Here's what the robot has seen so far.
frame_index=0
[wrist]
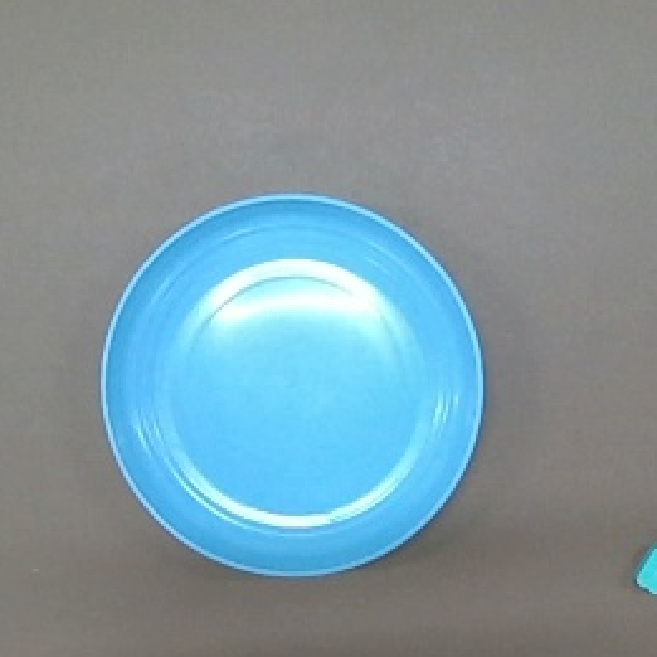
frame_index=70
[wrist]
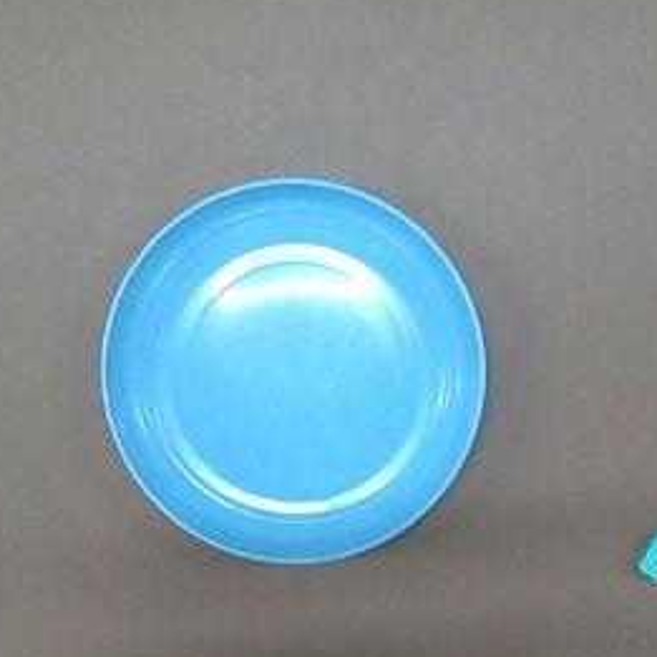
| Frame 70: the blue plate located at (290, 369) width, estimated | 19.9 cm. |
